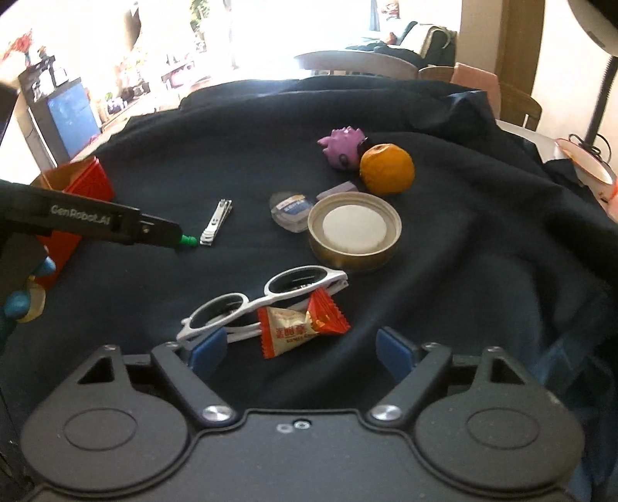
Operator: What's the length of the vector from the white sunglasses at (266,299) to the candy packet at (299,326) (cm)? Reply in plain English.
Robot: It comes to 2.9 cm.
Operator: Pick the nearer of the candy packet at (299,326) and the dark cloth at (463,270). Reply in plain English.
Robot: That would be the candy packet.
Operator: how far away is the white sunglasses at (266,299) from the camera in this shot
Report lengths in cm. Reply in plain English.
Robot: It's roughly 18.8 cm from the lens.
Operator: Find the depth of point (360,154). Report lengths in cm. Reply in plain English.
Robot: I'd say 28.9 cm.
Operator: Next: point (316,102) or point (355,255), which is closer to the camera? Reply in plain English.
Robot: Looks like point (355,255).
